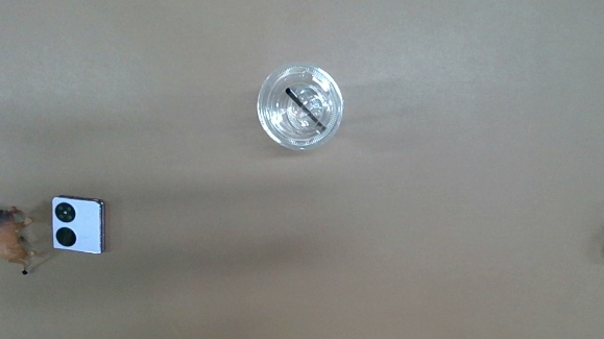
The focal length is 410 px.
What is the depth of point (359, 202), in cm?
62.7
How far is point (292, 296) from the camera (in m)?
0.662
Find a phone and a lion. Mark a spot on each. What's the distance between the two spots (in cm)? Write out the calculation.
Phone: at (78, 224), depth ~ 62.8 cm
Lion: at (14, 237), depth ~ 61.5 cm
Difference in the image plane ~ 9.4 cm
Depth difference = 62.8 - 61.5 = 1.3 cm
Total distance = sqrt(difference in the image plane**2 + depth difference**2) = sqrt(9.4**2 + 1.3**2) = 9.5 cm
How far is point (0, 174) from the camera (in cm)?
62.9
